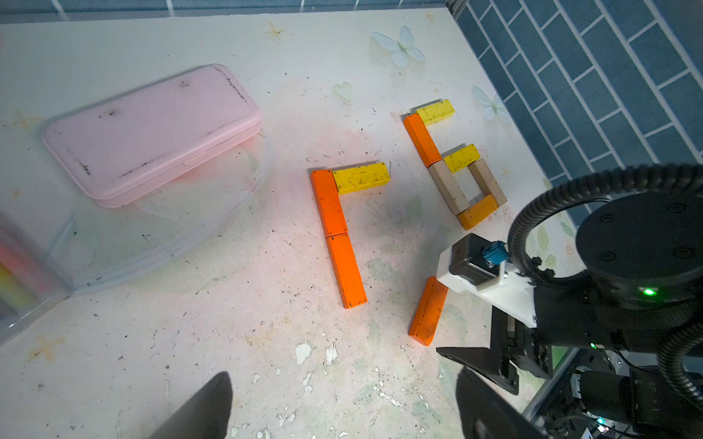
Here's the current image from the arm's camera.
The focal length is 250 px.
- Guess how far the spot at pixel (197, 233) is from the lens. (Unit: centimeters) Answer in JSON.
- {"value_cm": 27.8}
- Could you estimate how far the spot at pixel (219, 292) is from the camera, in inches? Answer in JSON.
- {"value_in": 10.7}
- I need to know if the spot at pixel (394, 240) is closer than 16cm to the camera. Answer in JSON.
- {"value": false}
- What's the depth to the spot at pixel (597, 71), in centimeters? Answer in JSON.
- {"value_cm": 46.9}
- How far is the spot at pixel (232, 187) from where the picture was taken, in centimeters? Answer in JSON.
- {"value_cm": 30.4}
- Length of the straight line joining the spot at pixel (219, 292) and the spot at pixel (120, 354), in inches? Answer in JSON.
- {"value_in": 3.8}
